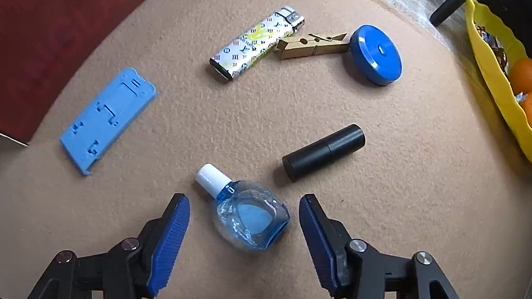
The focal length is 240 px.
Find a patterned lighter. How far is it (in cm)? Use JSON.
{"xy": [255, 43], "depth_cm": 15.5}
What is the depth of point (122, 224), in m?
0.127
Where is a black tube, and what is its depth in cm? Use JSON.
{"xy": [323, 152], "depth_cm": 12.9}
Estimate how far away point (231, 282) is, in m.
0.119
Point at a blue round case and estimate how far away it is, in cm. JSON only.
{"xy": [375, 54], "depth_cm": 14.8}
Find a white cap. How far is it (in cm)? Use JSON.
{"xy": [213, 180], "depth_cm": 12.6}
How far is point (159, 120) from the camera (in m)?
0.148
